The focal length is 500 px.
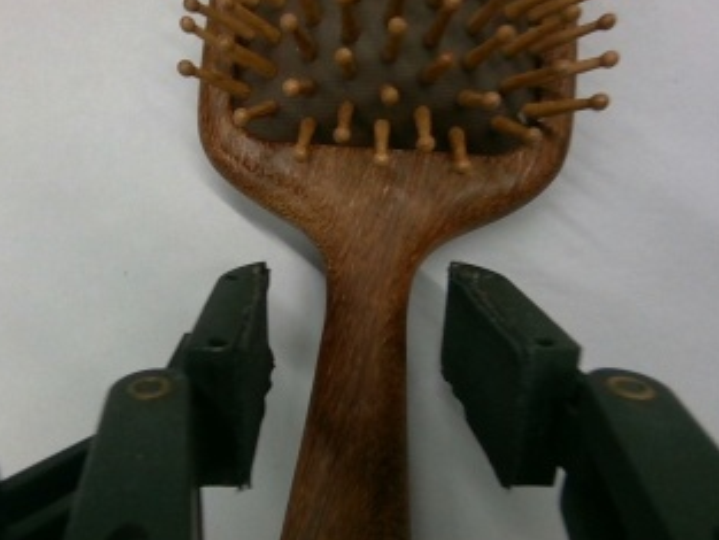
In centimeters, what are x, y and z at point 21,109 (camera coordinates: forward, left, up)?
(12.1, 8.7, 4.2)

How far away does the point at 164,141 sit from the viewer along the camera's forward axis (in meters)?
0.12

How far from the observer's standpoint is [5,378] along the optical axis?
11.1cm

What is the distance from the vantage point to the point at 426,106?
0.308ft

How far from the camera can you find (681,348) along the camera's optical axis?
119mm

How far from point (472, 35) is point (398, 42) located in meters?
0.01

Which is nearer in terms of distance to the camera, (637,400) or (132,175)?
(637,400)

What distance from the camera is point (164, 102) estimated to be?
123 millimetres

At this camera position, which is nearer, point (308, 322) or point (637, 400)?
point (637, 400)

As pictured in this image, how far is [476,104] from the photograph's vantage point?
3.64 inches

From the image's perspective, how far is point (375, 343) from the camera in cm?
8.9

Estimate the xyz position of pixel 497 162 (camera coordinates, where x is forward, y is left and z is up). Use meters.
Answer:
(0.097, -0.026, 0.020)

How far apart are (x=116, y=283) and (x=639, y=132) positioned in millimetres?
132

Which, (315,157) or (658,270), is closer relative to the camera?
(315,157)

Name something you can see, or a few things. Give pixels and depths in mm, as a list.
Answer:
- hairbrush (377, 212): 94 mm

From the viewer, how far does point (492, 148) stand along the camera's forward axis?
0.316 ft

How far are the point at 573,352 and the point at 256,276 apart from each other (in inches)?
2.01

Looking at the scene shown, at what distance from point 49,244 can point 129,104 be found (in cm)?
4.1
